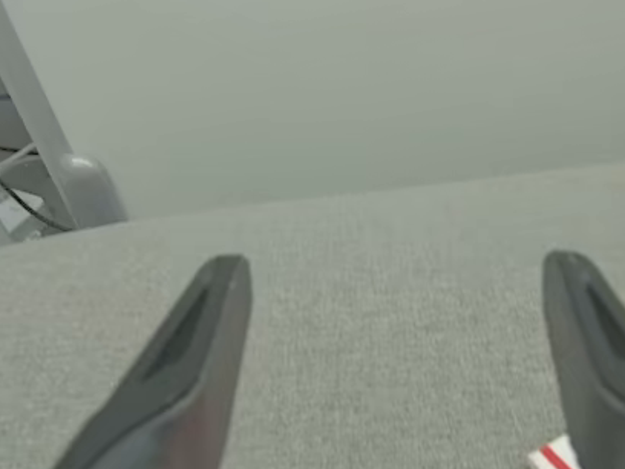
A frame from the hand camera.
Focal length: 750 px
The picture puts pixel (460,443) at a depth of 25.2 cm.
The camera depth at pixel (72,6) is 55.3 cm.
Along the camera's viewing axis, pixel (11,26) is 56.8 cm out.
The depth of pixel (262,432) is 27.0 cm.
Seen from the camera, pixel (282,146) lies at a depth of 62.3 cm.
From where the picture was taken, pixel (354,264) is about 33.2 cm away.
